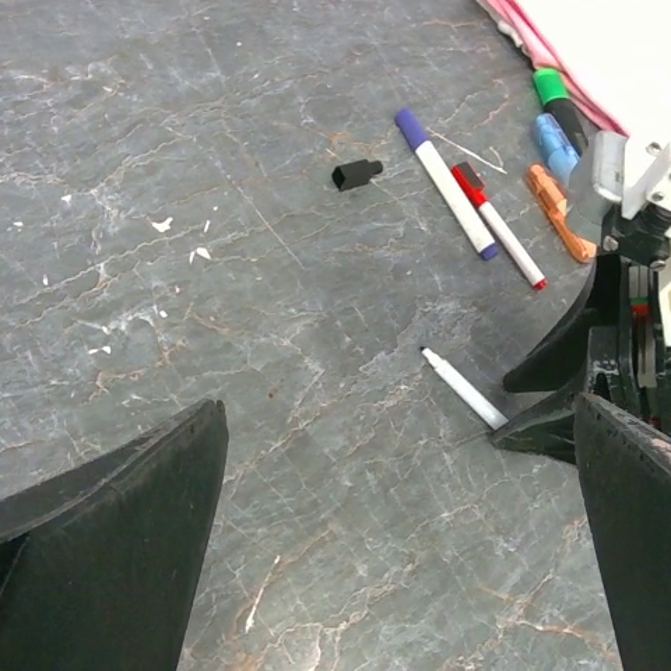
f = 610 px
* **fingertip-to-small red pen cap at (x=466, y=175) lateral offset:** 1.7in right.
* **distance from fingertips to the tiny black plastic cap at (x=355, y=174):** 10.2in.
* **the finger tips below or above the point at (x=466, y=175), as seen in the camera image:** Below.
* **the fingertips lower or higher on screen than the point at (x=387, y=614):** Higher.
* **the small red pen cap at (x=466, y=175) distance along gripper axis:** 10.7in.
